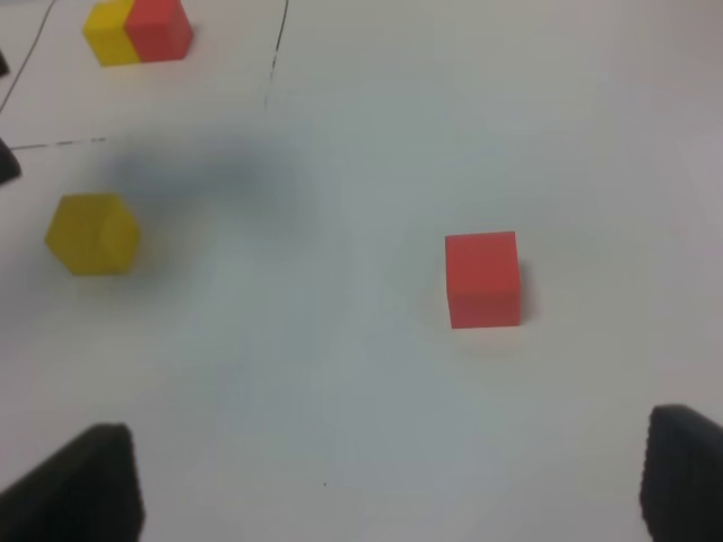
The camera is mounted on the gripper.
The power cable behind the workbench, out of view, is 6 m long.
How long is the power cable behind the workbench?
The power cable is 6 m long.
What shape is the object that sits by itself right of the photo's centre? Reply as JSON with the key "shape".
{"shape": "cube"}
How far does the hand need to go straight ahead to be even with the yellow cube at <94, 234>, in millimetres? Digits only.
277
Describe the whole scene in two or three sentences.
A few red and yellow blocks are spread over a pale, smooth surface, with a red and a yellow one side by side at the top left. Another yellow block lies on the left, and a red one sits alone right of centre. Dark, blurry shapes show at the bottom corners and left edge, and there are thin dark lines on the surface at the upper left.
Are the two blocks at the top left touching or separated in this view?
They appear to be touching, side by side.
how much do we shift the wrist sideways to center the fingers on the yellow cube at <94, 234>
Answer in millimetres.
left by 157
